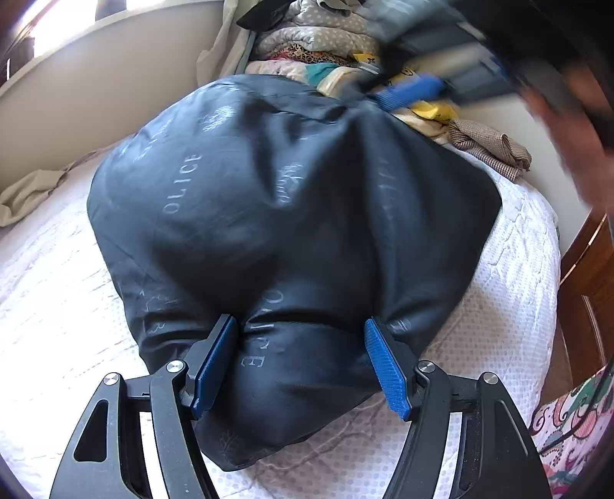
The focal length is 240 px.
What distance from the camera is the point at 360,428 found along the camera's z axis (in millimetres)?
120

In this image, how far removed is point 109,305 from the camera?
0.190 meters

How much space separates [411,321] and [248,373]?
0.259ft

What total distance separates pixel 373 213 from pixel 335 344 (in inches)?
2.53

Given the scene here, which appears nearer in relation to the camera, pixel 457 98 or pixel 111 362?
pixel 457 98

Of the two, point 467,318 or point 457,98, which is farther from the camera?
point 467,318

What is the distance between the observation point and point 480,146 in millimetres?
417

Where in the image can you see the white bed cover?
(58, 288)

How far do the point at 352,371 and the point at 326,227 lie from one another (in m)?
0.066

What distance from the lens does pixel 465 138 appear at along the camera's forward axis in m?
0.445

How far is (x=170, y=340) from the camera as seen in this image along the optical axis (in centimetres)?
9.9

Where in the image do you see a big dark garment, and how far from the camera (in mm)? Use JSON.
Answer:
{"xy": [269, 215], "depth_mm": 102}

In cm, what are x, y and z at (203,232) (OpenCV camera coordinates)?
(-4.5, -1.3, 10.2)

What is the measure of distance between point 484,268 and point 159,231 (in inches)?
11.22

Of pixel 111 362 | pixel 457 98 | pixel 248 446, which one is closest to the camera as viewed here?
pixel 248 446

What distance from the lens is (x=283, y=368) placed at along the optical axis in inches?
3.48

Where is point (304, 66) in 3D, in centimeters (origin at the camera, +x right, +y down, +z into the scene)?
(1.2, -51.3, 47.2)

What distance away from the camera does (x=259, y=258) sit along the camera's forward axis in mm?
102

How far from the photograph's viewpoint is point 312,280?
101mm

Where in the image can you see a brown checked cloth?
(491,146)
